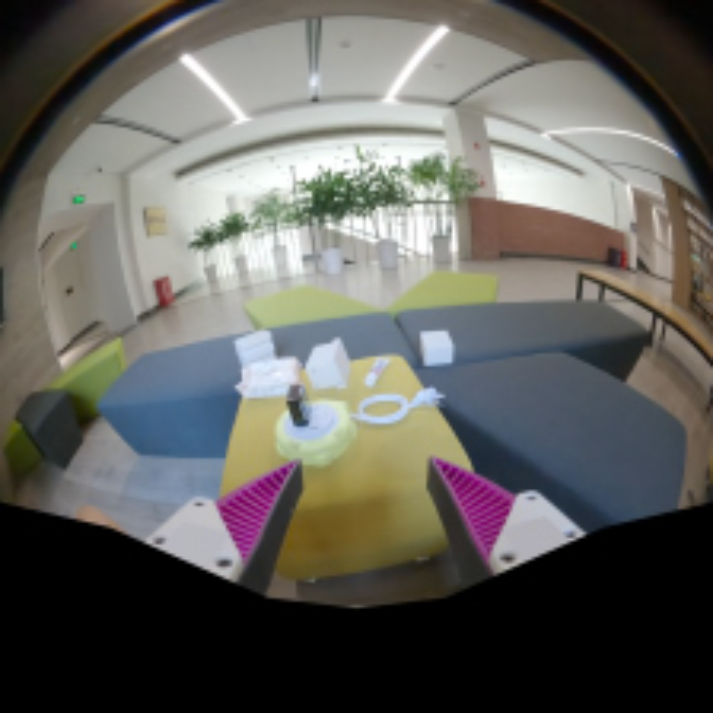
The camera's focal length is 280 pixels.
the surface at (x=237, y=192) observed depth = 19.8 feet
the surface at (x=237, y=192) to the surface at (x=466, y=389) straight line = 25.7 feet
farther from lens, the surface at (x=475, y=173) or the surface at (x=249, y=163) = The surface at (x=249, y=163)
front-most of the surface at (x=157, y=176), the surface at (x=510, y=450) = The surface at (x=510, y=450)
range to the surface at (x=466, y=389) = 2.1 feet
